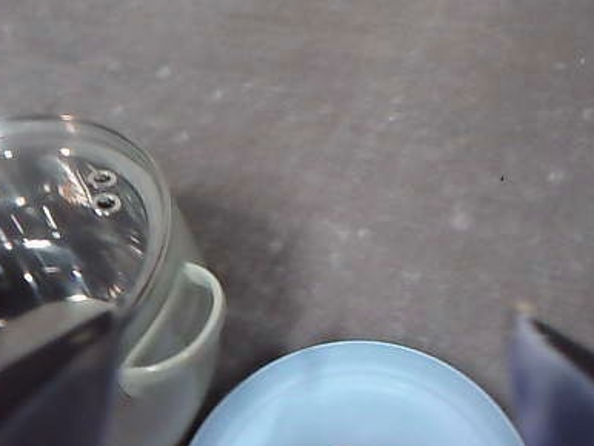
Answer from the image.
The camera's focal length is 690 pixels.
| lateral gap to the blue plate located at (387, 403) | Right by 4.5 cm |
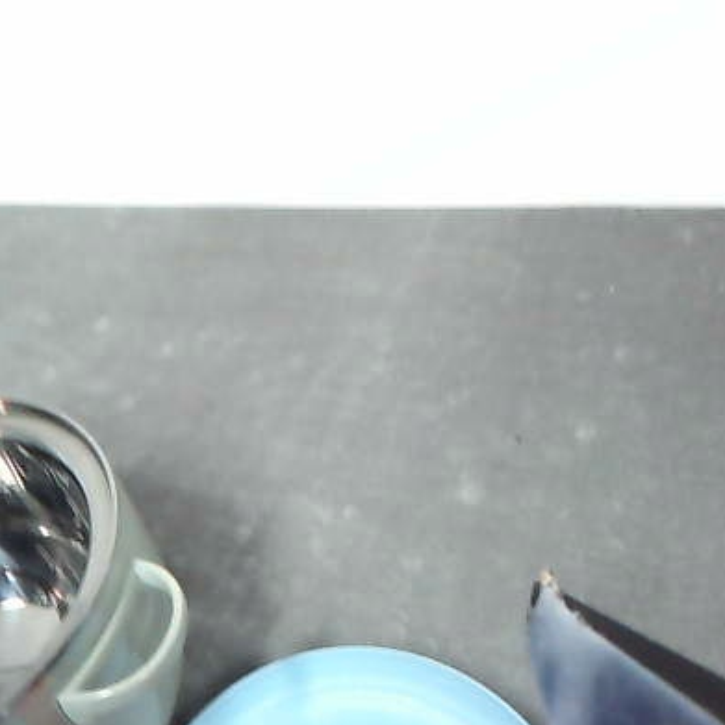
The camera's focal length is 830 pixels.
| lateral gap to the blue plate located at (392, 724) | Right by 7.3 cm |
